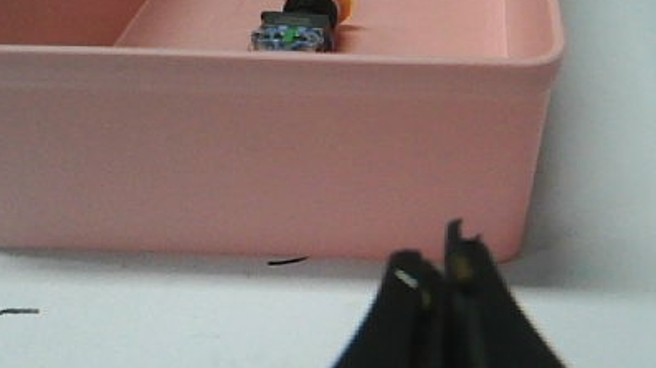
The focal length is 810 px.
Question: Can you tell how far the button at (306, 14) is from the camera (centimeters)?
Answer: Around 42.6 cm.

Question: How much left-right adjustment before the fingers are lined up with the button at (306, 14) (centimeters)?
Answer: 6.8 cm left, more or less.

Question: Is the pink bin at (232, 144) still farther away than 7.9 cm along the line the tool tip is pointing? Write 1 for yes and 0 for no.
Answer: 1

Question: Say whether the arm needs to shift left or right to align with the pink bin at (232, 144).
Answer: Left, as far as I can tell.

